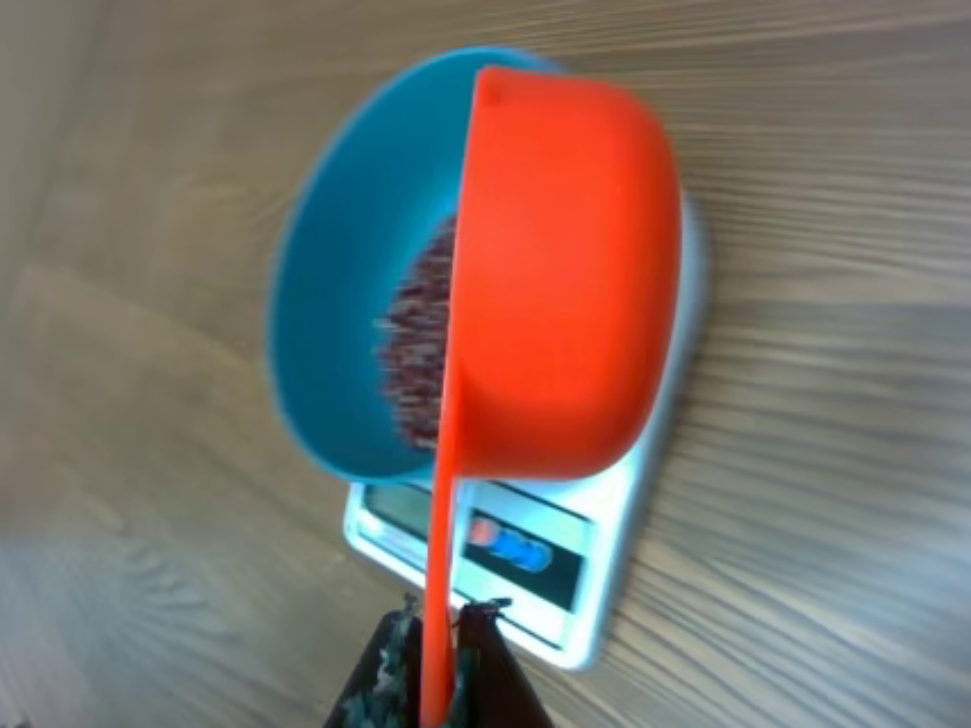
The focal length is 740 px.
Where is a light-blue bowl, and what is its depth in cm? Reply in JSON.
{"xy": [380, 194], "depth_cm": 34.0}
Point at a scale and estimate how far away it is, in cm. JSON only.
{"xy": [542, 542], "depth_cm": 30.8}
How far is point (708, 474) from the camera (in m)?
0.29
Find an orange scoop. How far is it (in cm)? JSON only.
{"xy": [567, 244], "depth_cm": 10.0}
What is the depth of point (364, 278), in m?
0.35
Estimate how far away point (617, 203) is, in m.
0.10
